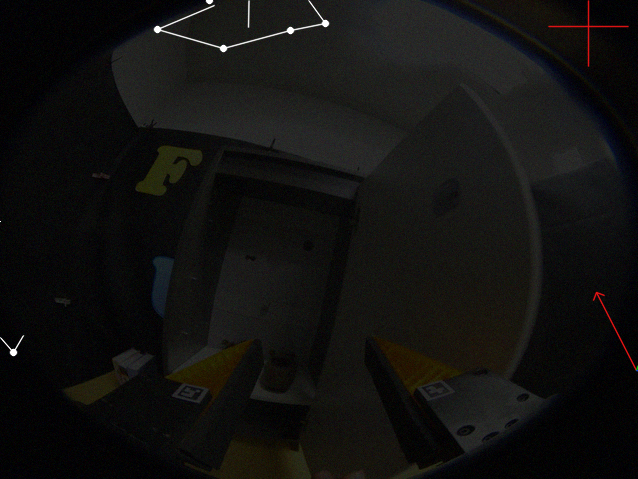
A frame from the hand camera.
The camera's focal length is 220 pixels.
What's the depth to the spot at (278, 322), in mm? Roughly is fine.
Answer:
643 mm.
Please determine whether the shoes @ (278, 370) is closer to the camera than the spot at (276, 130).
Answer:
Yes.
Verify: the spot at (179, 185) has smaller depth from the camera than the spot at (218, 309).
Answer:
No.
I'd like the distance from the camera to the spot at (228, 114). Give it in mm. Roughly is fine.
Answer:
1031 mm.
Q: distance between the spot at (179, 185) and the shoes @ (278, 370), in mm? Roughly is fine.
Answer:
933 mm.
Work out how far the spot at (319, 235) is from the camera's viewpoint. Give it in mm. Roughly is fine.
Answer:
741 mm.
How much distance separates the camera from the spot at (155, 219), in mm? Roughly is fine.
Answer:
756 mm.
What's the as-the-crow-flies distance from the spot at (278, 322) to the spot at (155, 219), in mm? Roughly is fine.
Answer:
728 mm.
